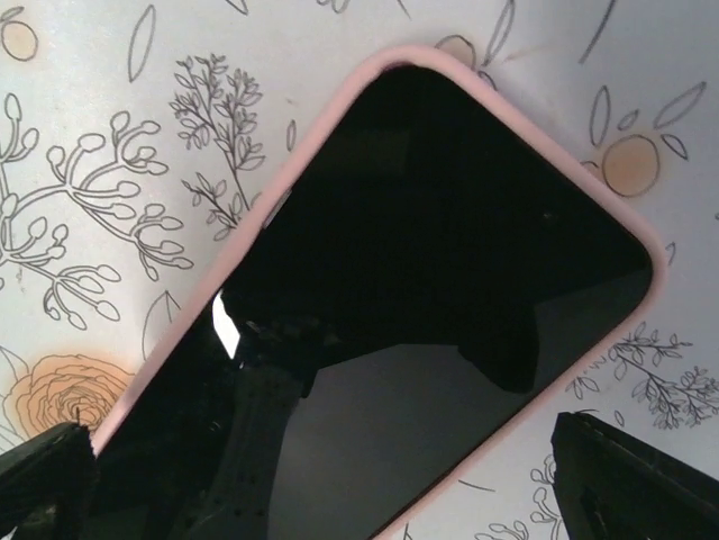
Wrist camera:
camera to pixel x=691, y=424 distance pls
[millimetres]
130 millimetres
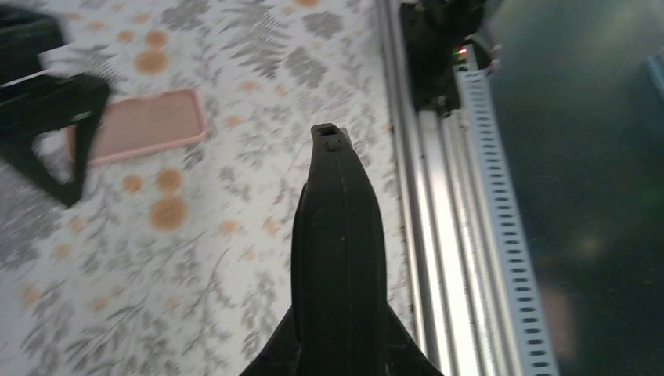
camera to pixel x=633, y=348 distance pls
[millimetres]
376 millimetres
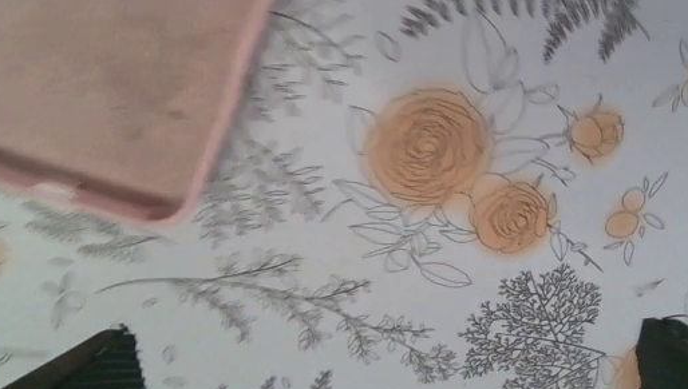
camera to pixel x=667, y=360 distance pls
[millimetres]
83 millimetres
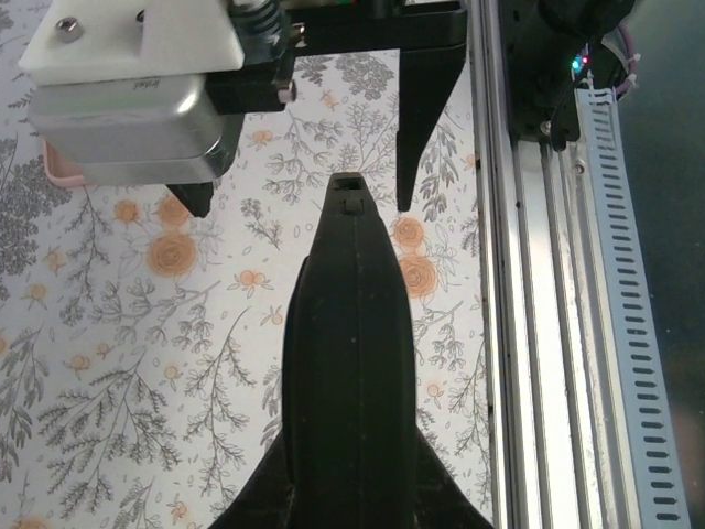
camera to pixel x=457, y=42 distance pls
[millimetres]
142 millimetres
